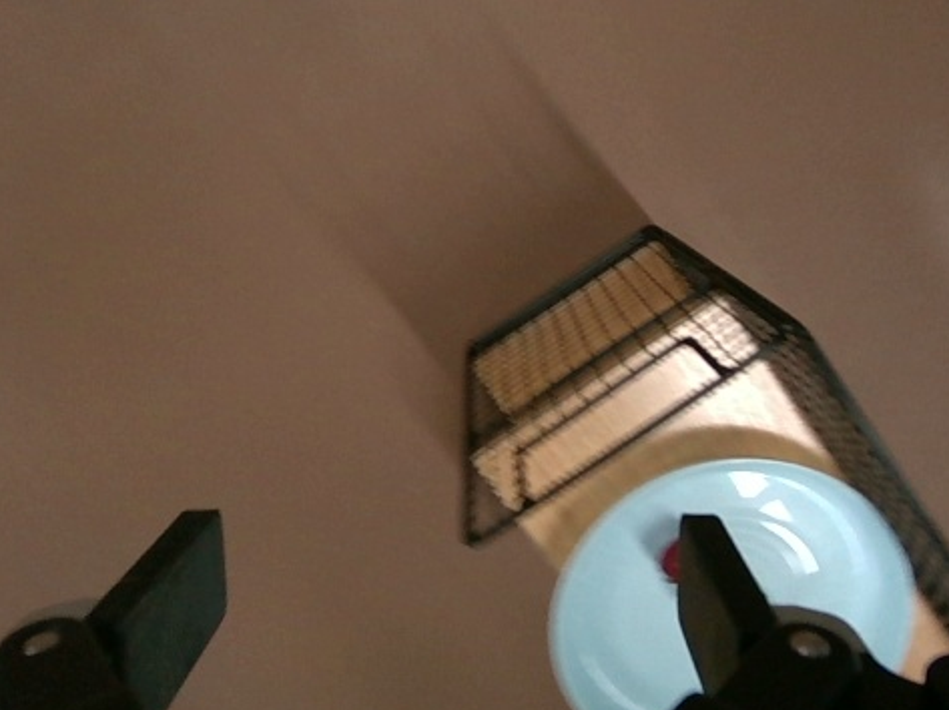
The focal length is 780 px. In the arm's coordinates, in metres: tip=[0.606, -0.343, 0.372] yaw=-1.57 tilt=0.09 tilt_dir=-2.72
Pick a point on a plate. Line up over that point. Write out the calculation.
Plate: pixel (817, 546)
Going straight down, the gripper lands at: (464, 260)
Gap right in the picture ~ 0.183 m
Gap up in the picture ~ -0.128 m
Picture right, in the arm's axes = (cos(yaw), sin(yaw)) = (cos(-1.57), sin(-1.57)) = (0.001, -1.000)
Picture up, in the arm's axes = (-sin(yaw), cos(yaw)) = (1.000, 0.001)
Move = gap right * picture right + gap up * picture up = 0.183 * (0.001, -1.000) + (-0.128) * (1.000, 0.001) = (-0.128, -0.183) m
Target = tip + move = (0.606, -0.343) + (-0.128, -0.183) = (0.478, -0.526) m
Distance to move = sqrt((-0.128)**2 + (-0.183)**2) = 0.223 m
Lined up already (within 0.02 m)? 0.223 >= 0.02, so no
